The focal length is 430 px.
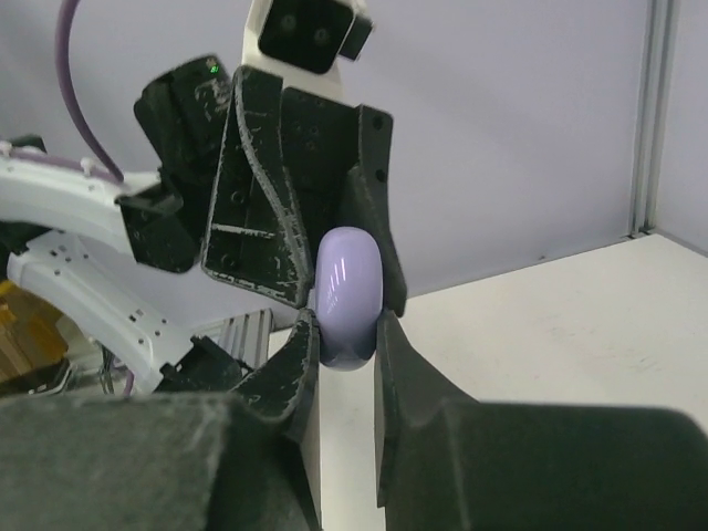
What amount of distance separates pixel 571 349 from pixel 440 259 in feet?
1.012

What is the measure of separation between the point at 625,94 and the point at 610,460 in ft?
2.795

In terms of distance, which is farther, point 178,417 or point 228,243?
point 228,243

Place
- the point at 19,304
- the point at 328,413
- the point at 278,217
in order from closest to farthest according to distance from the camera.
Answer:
the point at 278,217
the point at 328,413
the point at 19,304

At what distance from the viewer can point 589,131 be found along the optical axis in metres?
0.726

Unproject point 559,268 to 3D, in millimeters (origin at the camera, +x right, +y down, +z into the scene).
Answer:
(340, 0, 716)

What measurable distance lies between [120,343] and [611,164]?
811mm

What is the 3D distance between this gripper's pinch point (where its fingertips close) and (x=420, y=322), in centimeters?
53.3

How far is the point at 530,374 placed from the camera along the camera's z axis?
0.528m

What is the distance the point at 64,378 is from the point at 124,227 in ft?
1.830

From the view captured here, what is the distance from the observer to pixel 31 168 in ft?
1.201

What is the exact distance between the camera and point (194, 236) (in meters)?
0.305

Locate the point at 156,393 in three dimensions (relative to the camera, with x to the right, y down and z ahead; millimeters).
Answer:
(-207, 130, 445)

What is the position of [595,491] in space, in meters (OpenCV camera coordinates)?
(0.017, 0.016, 0.030)

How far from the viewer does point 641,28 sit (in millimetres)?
659

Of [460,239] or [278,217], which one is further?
[460,239]

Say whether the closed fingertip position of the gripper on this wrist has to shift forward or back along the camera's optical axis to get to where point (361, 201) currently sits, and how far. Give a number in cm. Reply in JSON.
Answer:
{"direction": "forward", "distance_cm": 4.9}

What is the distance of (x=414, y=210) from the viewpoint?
2.487 ft

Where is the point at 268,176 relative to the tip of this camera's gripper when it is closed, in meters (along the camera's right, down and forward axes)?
(-0.035, -0.056, 0.028)

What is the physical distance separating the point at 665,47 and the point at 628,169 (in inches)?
7.81

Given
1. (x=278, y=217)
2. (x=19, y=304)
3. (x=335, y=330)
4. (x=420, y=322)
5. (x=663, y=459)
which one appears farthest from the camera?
(x=19, y=304)

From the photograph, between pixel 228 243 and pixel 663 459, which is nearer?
pixel 663 459

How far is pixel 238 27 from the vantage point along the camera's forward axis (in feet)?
1.919

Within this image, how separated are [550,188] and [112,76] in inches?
28.39

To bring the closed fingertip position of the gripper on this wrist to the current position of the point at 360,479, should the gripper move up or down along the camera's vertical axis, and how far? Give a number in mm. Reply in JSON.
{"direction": "down", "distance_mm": 206}

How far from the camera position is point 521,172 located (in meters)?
0.747

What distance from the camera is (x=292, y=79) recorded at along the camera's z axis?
0.750ft
